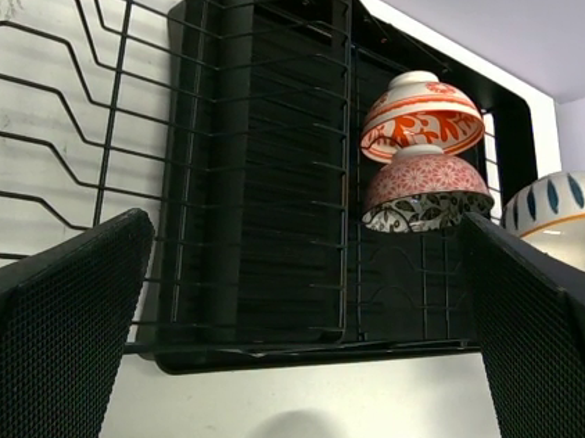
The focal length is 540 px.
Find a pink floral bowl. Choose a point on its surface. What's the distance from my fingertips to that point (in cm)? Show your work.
Where the fingertips would meet: pixel (302, 222), depth: about 14.9 cm
Pink floral bowl: pixel (426, 189), depth: about 42.8 cm
Forward = object depth - fingertip depth = 42.8 - 14.9 = 27.9 cm
Right of the fingertips: about 8.7 cm
Down from the fingertips: about 0.7 cm
Straight-line distance = sqrt(forward^2 + right^2 + down^2) = sqrt(27.9^2 + 8.7^2 + 0.7^2) = 29.2 cm
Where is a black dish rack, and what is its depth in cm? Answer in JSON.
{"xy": [151, 63], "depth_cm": 44.1}
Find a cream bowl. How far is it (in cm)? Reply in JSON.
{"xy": [564, 212], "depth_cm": 36.6}
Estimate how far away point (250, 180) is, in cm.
45.0
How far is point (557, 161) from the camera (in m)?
0.935
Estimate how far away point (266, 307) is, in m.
0.438
